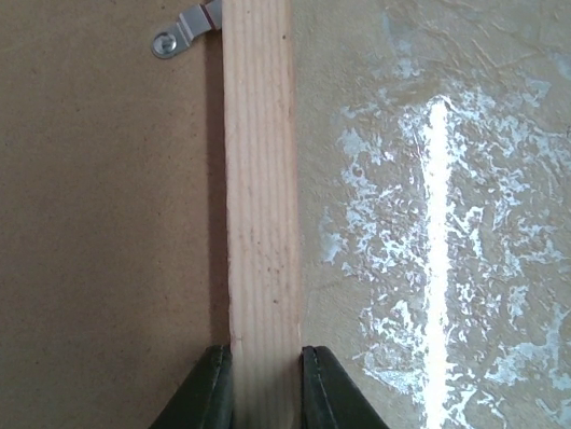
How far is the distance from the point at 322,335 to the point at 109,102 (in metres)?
0.111

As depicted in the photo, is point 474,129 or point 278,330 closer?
point 278,330

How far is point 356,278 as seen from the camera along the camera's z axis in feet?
0.498

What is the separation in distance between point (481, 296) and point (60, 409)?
0.150 meters

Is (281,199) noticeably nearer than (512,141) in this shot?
Yes

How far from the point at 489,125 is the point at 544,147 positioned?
0.022 metres

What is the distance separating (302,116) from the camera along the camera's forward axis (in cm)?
15.8

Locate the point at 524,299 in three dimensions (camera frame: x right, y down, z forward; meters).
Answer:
(0.086, 0.031, 0.155)

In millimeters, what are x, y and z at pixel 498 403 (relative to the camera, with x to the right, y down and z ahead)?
(75, 67, 149)

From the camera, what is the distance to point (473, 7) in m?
0.168

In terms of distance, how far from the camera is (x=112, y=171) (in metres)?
0.143

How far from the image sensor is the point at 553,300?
0.510 ft

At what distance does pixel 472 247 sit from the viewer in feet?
0.511

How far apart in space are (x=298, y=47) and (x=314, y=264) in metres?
0.082

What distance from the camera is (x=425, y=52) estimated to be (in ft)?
0.539

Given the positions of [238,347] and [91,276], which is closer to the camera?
[238,347]

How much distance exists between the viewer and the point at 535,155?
0.162 m

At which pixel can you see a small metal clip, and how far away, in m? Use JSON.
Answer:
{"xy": [180, 30], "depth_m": 0.147}
